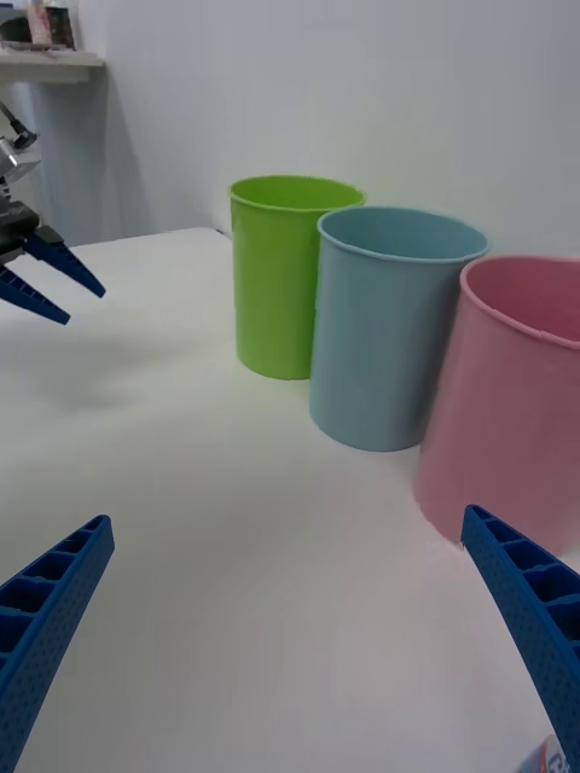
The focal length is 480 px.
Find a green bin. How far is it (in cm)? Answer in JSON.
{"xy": [277, 243], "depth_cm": 51.7}
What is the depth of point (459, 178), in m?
0.575
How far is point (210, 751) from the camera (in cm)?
29.1
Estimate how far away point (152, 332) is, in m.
0.708
